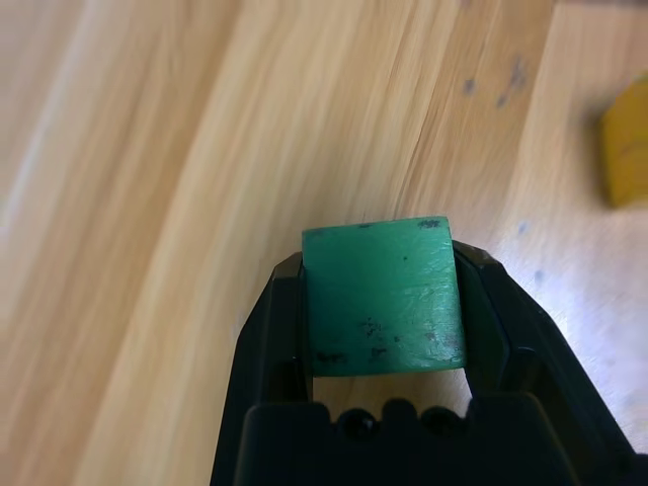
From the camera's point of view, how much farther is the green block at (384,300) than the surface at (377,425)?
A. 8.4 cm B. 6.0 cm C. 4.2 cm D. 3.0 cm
C. 4.2 cm

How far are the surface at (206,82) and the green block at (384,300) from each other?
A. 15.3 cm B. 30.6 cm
A. 15.3 cm

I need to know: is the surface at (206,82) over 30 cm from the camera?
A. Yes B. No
B. No

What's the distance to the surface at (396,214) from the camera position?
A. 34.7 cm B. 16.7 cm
B. 16.7 cm

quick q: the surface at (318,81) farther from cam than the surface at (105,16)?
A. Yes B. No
B. No

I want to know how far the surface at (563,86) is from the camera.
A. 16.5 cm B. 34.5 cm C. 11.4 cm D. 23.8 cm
A. 16.5 cm

